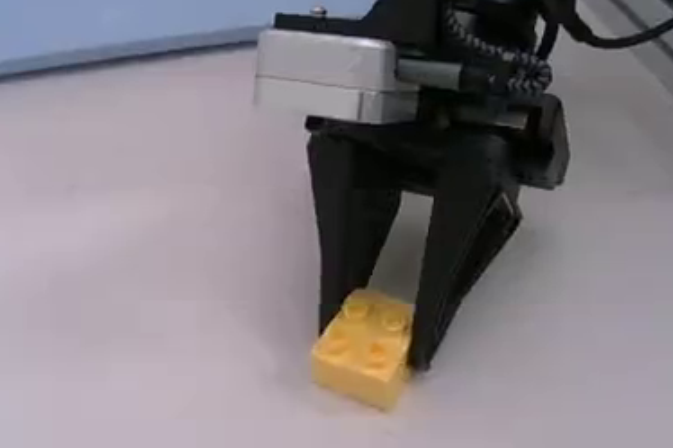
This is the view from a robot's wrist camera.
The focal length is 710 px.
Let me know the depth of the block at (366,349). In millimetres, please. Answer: 260
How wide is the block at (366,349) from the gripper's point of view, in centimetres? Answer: 3.3
